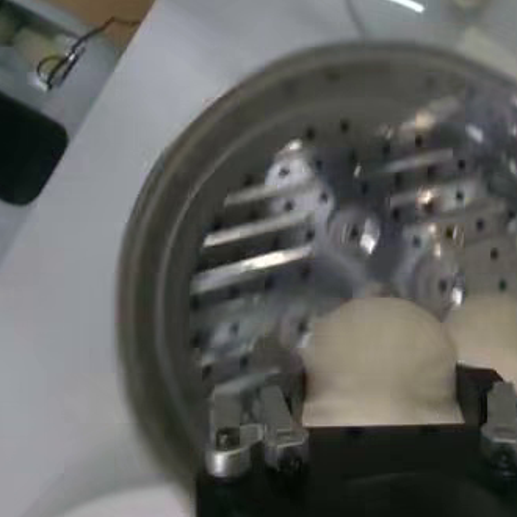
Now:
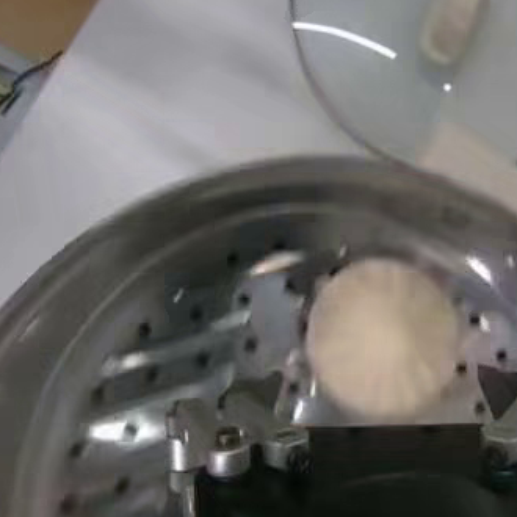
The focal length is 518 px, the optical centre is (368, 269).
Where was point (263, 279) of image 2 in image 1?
[333, 151]
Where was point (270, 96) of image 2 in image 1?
[322, 34]
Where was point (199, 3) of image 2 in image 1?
out of view
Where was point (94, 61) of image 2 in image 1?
[181, 4]
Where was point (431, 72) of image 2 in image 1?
[456, 16]
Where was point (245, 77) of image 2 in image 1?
[302, 18]
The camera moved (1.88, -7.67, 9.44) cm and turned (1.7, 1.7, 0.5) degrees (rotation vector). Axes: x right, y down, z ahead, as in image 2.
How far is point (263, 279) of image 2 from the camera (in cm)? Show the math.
Same point in image 1: (333, 151)
Lens distortion: small
Corrected for the turn = (333, 151) rotated by (-1.7, -1.7, -0.5) degrees = (317, 167)
Parallax in y = 167 - 279 = -112 px
Pixels from centre = 167 - 269 = -102 px
Depth = (focal length × move down - pixels from centre × move ahead) / parallax = (518 × (-7.67) - (-102) × 9.44) / (-112) = (-3973.06 - (-962.88)) / (-112) = -3010.18 / (-112) = 26.9 cm
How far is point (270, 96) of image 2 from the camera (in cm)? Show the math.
Same point in image 1: (322, 34)
Lens distortion: small
Corrected for the turn = (322, 34) rotated by (-1.7, -1.7, -0.5) degrees = (305, 52)
Parallax in y = 52 - 96 = -44 px
Pixels from centre = 52 - 269 = -217 px
Depth = (focal length × move down - pixels from centre × move ahead) / parallax = (518 × (-7.67) - (-217) × 9.44) / (-44) = (-3973.06 - (-2048.48)) / (-44) = -1924.58 / (-44) = 43.7 cm
